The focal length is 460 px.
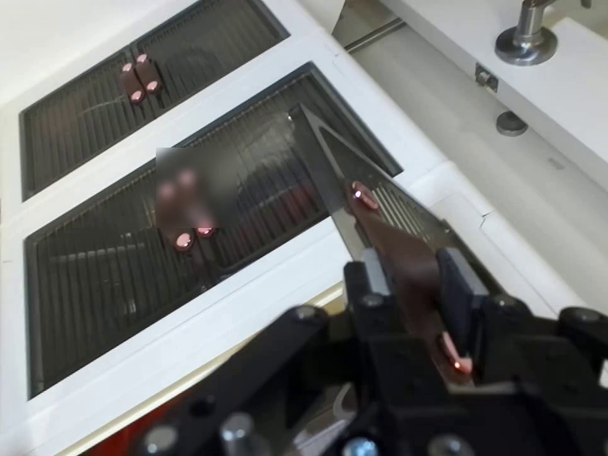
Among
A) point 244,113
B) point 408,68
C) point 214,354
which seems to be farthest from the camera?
point 408,68

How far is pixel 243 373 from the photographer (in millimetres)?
98

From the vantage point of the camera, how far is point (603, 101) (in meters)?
0.629

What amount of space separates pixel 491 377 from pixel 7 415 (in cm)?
45.9

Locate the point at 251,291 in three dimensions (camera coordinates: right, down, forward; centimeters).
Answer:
(-4.7, 5.7, 41.9)

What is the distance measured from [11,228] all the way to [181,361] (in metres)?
0.320

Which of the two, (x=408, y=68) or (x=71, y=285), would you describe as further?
(x=408, y=68)

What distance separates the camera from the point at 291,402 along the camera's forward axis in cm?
10.2

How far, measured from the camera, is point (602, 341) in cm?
10.9

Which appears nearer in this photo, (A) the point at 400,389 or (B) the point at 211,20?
(A) the point at 400,389

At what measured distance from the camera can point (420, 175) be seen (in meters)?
0.434

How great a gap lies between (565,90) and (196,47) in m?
0.542

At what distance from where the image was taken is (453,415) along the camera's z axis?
0.253 ft

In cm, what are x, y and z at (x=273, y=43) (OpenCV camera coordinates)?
(-4.1, -25.0, 63.0)

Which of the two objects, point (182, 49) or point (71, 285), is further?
point (182, 49)

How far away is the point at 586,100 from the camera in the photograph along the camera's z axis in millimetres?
640

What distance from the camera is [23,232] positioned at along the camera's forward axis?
561 millimetres

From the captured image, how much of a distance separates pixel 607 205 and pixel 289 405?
77.2 cm

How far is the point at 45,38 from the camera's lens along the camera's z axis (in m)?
0.711

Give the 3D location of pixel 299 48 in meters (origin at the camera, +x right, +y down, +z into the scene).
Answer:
(-0.005, -0.231, 0.598)

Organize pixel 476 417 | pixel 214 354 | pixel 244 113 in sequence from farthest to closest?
pixel 244 113
pixel 214 354
pixel 476 417

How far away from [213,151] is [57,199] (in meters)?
0.205

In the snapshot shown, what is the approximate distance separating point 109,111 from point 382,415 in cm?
67.5
